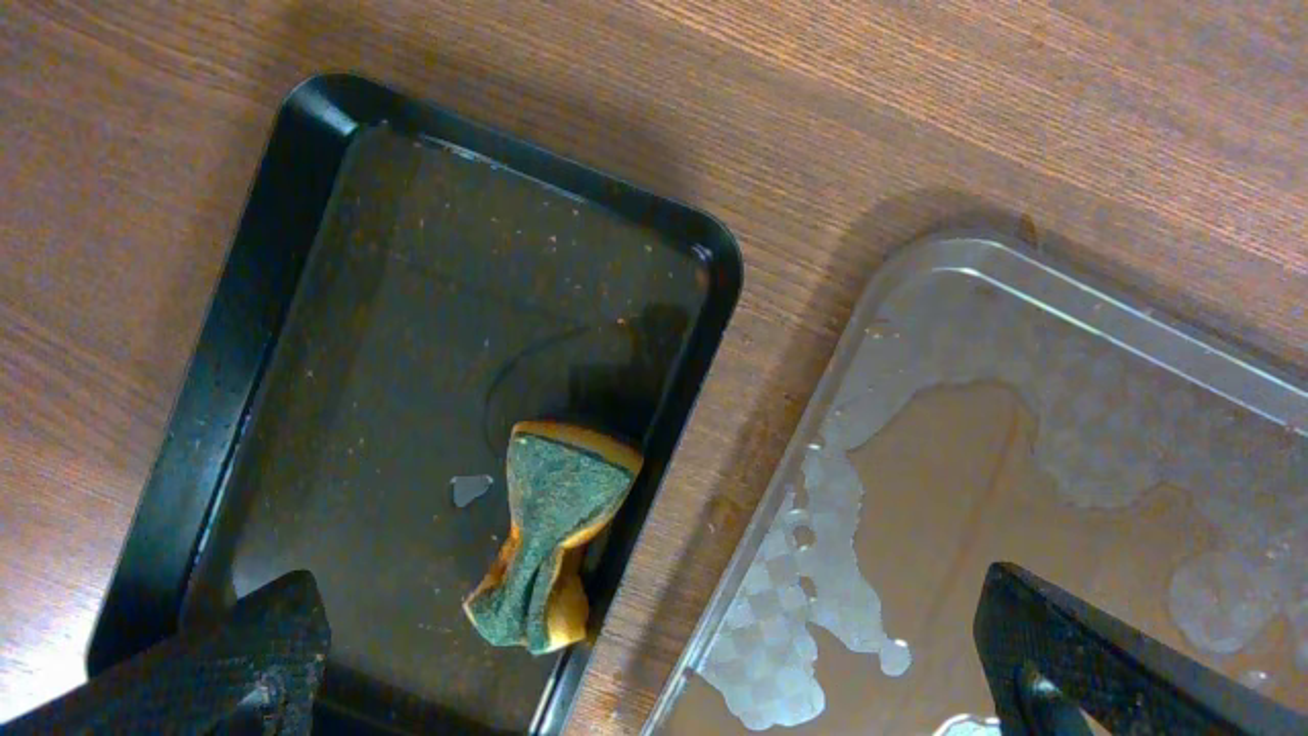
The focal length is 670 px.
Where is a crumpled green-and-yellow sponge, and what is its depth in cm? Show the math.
Location: (544, 536)
Edge pixels: (520, 646), (582, 428)
Span in the image = sqrt((582 - 520)**2 + (646 - 428)**2) = 227 px
Actual span ~ 9.3 cm
Distance from the camera = focal length * actual span / span in the image = 670 * 9.3 / 227 = 27.4 cm
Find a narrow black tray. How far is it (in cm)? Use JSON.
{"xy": [328, 369], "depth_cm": 29.4}
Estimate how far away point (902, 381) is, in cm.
29.2
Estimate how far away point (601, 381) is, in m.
0.293
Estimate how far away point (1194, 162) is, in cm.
28.6
